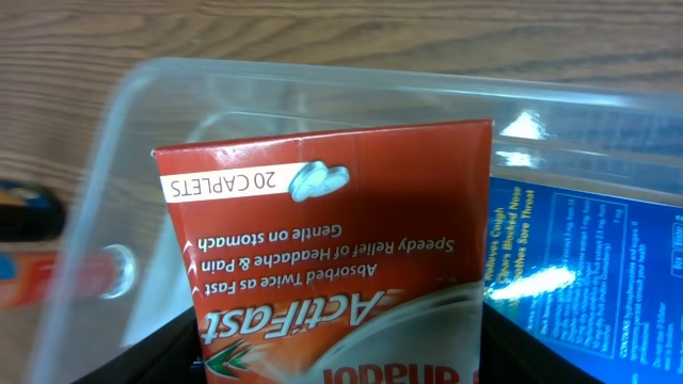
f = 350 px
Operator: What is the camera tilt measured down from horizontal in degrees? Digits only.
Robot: 71
